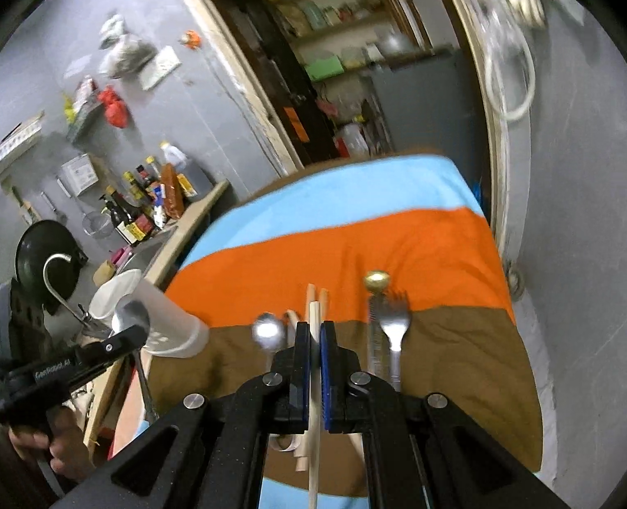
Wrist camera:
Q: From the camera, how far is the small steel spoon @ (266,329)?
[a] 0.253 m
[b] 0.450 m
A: a
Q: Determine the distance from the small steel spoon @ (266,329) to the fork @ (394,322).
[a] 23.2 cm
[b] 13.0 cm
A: b
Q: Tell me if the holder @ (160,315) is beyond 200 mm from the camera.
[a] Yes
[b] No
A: a
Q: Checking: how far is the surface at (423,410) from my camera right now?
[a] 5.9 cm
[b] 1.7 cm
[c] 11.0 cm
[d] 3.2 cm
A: a
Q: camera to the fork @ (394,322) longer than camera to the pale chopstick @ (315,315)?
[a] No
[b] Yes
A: b
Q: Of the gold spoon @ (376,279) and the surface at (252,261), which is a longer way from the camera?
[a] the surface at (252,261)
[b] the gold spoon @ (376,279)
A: a
